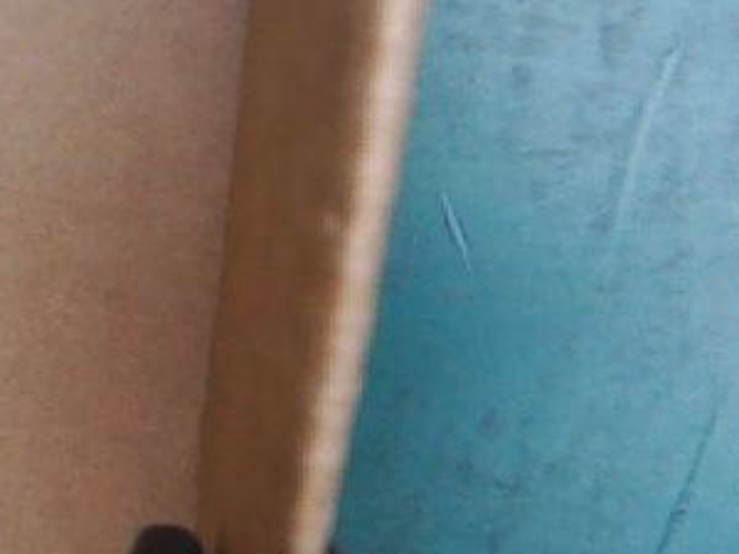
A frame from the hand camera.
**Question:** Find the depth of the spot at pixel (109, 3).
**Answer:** 16.9 centimeters

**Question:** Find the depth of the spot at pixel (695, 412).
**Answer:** 18.4 centimeters

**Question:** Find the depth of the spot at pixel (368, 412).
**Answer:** 18.3 centimeters

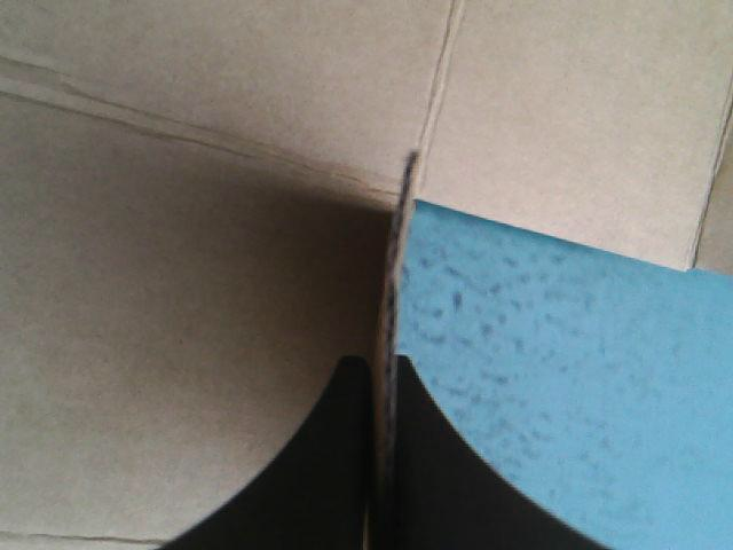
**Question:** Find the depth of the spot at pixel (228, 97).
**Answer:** 15.7 centimeters

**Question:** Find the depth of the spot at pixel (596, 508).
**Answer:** 23.0 centimeters

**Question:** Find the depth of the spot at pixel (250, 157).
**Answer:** 16.1 centimeters

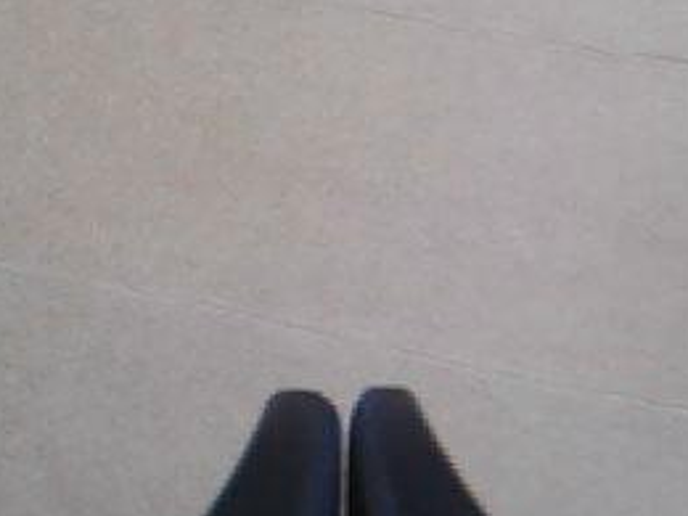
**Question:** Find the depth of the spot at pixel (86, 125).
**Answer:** 31.7 centimeters

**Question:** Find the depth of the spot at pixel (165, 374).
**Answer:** 28.7 centimeters

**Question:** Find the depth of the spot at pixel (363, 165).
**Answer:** 31.4 centimeters

